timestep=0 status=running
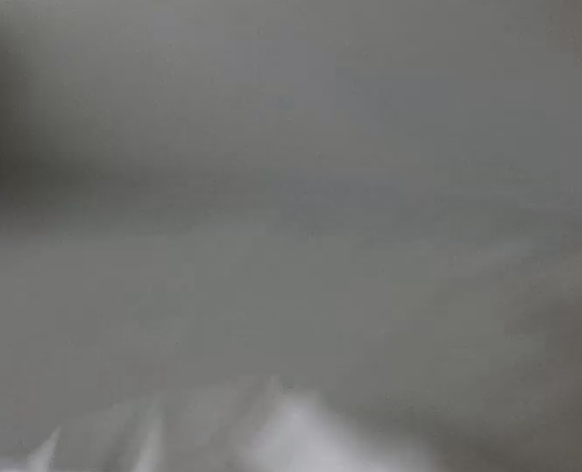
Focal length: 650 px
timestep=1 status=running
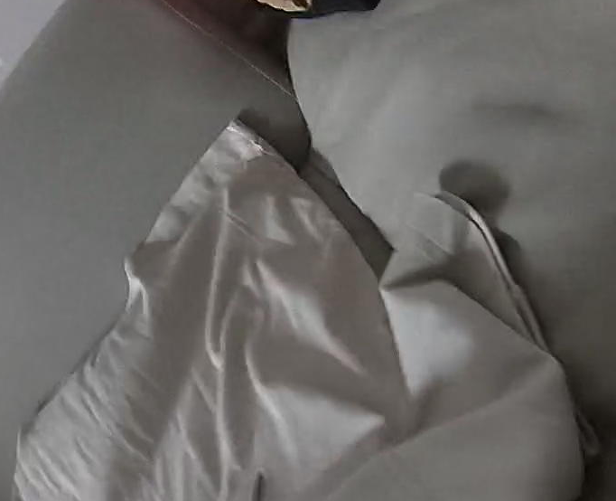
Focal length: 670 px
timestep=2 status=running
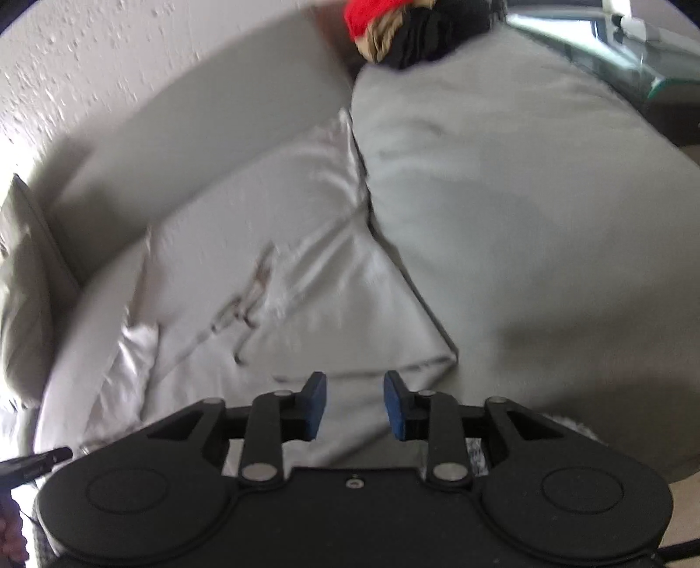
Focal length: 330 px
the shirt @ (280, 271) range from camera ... 12 in
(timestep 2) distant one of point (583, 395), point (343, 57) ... point (343, 57)
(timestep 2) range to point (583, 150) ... 6 in
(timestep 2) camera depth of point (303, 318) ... 10 in
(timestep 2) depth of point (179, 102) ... 18 in
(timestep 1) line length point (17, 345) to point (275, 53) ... 13 in
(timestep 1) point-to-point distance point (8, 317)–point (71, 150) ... 6 in
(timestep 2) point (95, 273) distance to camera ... 25 in
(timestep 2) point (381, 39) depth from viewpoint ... 13 in
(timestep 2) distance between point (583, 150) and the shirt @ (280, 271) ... 11 in
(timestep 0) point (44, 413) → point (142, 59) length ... 13 in
